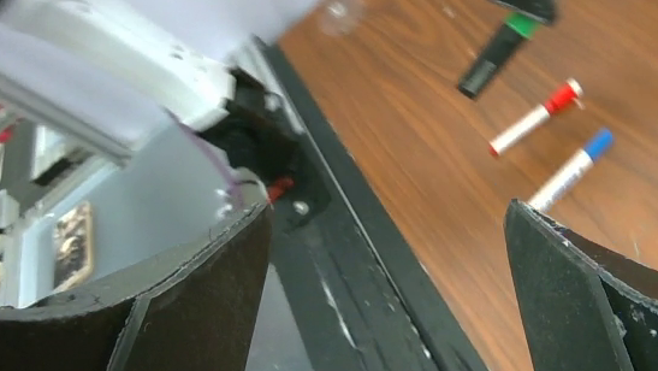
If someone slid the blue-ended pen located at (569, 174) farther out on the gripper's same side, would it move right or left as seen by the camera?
right
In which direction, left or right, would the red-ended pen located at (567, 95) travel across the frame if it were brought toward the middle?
left
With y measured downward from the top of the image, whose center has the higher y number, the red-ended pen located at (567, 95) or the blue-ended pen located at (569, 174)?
the blue-ended pen
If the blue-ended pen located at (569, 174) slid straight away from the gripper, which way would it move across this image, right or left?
right
